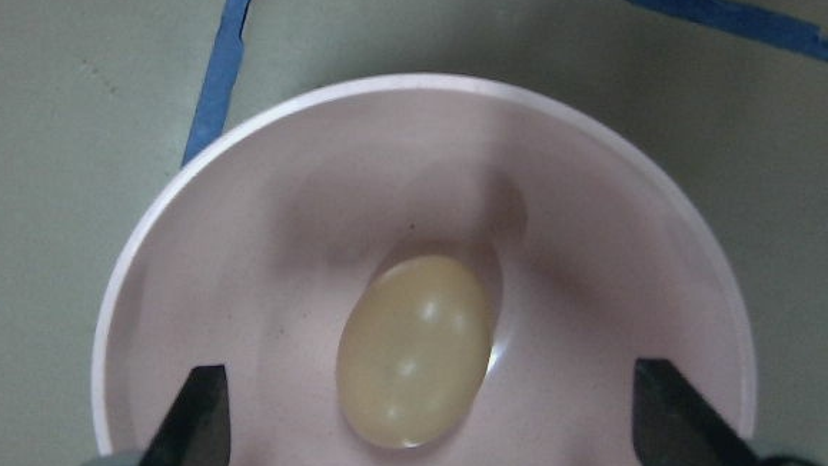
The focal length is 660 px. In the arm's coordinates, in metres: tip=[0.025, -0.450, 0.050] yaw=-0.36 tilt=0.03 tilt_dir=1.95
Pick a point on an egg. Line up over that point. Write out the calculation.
Egg: pixel (416, 336)
Spot straight below the gripper: (422, 345)
Gap right in the picture ~ -0.002 m
Gap up in the picture ~ 0.002 m
Picture right, in the arm's axes = (cos(yaw), sin(yaw)) = (cos(-0.36), sin(-0.36)) = (0.936, -0.352)
Picture up, in the arm's axes = (-sin(yaw), cos(yaw)) = (0.352, 0.936)
Move = gap right * picture right + gap up * picture up = -0.002 * (0.936, -0.352) + 0.002 * (0.352, 0.936) = (-0.001, 0.003) m
Goal = tip + move = (0.025, -0.450) + (-0.001, 0.003) = (0.024, -0.447) m
Distance to move = sqrt((-0.001)**2 + 0.003**2) = 0.003 m
Lined up to begin with (within 0.02 m)? 0.003 < 0.02, so yes
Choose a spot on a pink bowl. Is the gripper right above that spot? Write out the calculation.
Pink bowl: pixel (245, 269)
Spot straight below the gripper: (422, 345)
Gap right in the picture ~ -0.053 m
Gap up in the picture ~ 0.018 m
Picture right, in the arm's axes = (cos(yaw), sin(yaw)) = (cos(-0.36), sin(-0.36)) = (0.936, -0.352)
Picture up, in the arm's axes = (-sin(yaw), cos(yaw)) = (0.352, 0.936)
Move = gap right * picture right + gap up * picture up = -0.053 * (0.936, -0.352) + 0.018 * (0.352, 0.936) = (-0.043, 0.036) m
Goal = tip + move = (0.025, -0.450) + (-0.043, 0.036) = (-0.018, -0.414) m
Distance to move = sqrt((-0.043)**2 + 0.036**2) = 0.056 m
Lined up (within 0.02 m)? 0.056 >= 0.02, so no
